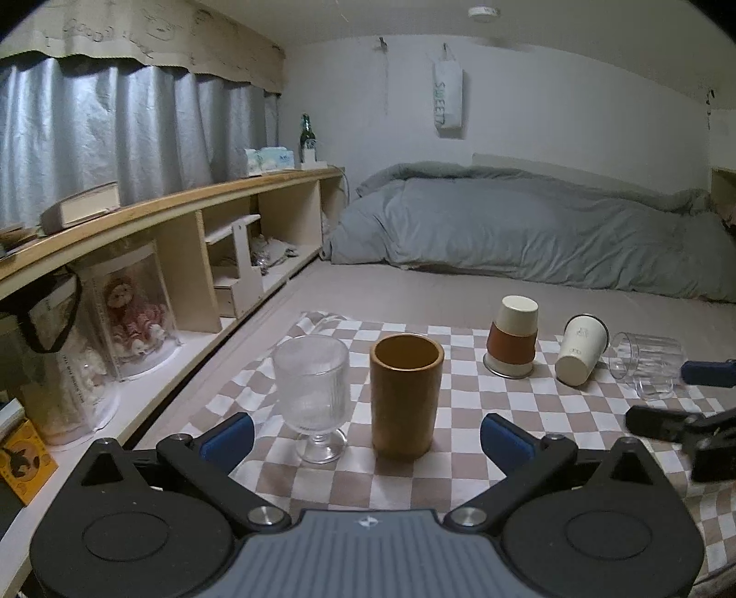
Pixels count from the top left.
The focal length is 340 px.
From the camera's viewpoint, is the brown sleeve at (512,338) closer in than the brown wooden cup at (405,396)?
No
For this image, determine the depth of the grey duvet at (529,230). Reply in plain English.
41.5 inches from the camera.
Check whether the distance from the camera to the surface at (596,249) is below 30 inches.
No
What's the depth of the bottle at (307,138) in this frame? Reply in plain English.
It's roughly 51.1 inches from the lens.
How do the cream cup at (581,350) and the surface at (219,175) compare, which is closer to the camera? Reply in plain English.
Looks like the cream cup at (581,350).
how far away is the checkered cloth at (460,414) from the camera in this shot
Reply in plain English.
It's roughly 16.3 inches from the lens.
Give me the depth of the surface at (317,320). Reply in plain English.
Depth: 27.4 inches.
